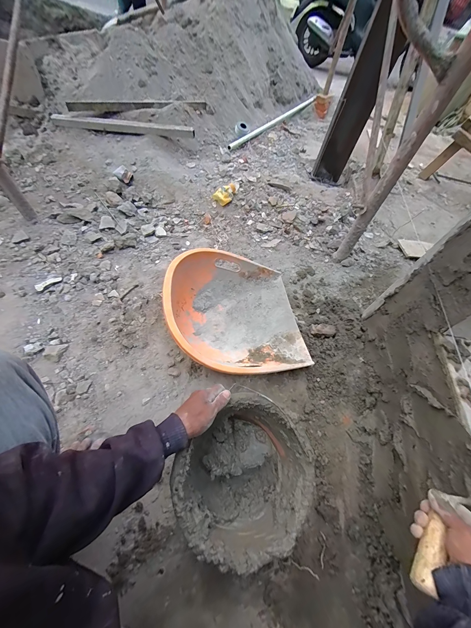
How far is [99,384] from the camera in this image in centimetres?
63.6

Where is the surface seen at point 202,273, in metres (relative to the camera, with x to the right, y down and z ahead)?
(-0.104, -0.127, 0.766)

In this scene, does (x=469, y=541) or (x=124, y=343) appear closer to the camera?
(x=469, y=541)

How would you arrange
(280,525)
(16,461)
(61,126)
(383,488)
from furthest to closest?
(61,126), (383,488), (280,525), (16,461)

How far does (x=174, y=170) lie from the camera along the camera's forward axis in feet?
3.726

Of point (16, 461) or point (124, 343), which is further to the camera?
point (124, 343)

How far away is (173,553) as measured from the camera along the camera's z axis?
47.8cm

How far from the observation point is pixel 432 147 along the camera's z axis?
1757mm

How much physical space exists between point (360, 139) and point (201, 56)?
1003 mm

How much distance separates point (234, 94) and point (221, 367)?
1.717 metres

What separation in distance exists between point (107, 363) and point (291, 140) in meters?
1.712

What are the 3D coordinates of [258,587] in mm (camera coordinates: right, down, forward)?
(46, 534, 475)

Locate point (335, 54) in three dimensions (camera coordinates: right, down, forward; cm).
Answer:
(69.4, -179.8, 168.7)

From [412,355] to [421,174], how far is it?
1315 millimetres

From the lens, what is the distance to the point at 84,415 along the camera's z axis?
0.598m

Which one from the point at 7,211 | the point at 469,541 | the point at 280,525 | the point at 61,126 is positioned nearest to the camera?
the point at 469,541

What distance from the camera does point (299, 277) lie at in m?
0.914

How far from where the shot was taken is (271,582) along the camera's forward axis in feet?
1.576

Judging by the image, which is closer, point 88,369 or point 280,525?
point 280,525

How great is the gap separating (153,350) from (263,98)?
1943 mm

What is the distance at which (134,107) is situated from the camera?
120.9 centimetres

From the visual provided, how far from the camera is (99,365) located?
2.162 ft

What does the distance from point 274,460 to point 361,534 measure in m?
0.248
